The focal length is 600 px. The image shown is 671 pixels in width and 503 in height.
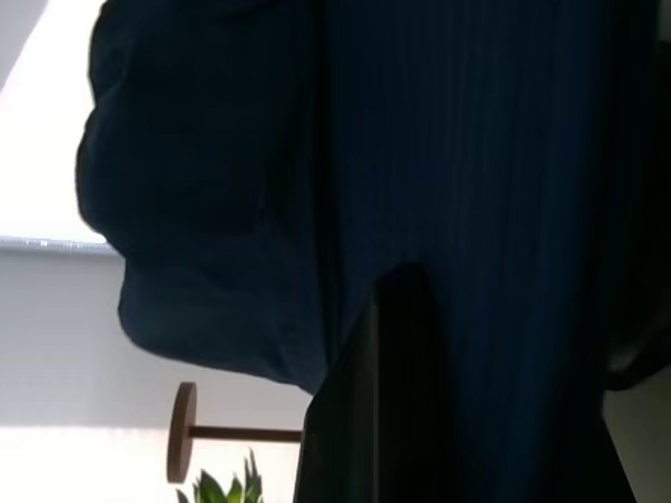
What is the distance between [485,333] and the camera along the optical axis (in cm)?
6.2

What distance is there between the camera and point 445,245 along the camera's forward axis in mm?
78

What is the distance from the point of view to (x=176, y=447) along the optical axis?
82.7 centimetres

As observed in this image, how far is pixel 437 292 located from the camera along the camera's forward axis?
0.254 feet

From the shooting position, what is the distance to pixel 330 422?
0.07 m

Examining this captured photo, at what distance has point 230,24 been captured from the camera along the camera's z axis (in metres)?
0.17

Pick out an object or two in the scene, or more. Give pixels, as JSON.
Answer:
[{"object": "blue fabric", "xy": [496, 97]}]

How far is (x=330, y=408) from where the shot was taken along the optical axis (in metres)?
0.07
